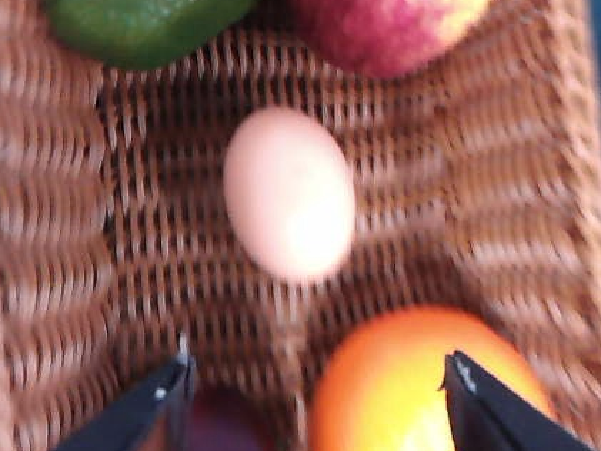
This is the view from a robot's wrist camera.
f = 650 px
Question: Depth to the surface at 363,299, please. Report lengths in millimetres.
Answer: 247 millimeters

Question: Which one is more in the foreground, the surface at 126,408 or the surface at 594,424?
Answer: the surface at 126,408

Question: Find the depth of the surface at 250,353. Report lengths in millimetres.
Answer: 239 millimeters

Question: depth of the surface at 40,294
Report lengths in millimetres.
Answer: 198 millimeters

Question: What's the camera depth reading for the surface at 443,437 in millimetres?
Answer: 185 millimeters

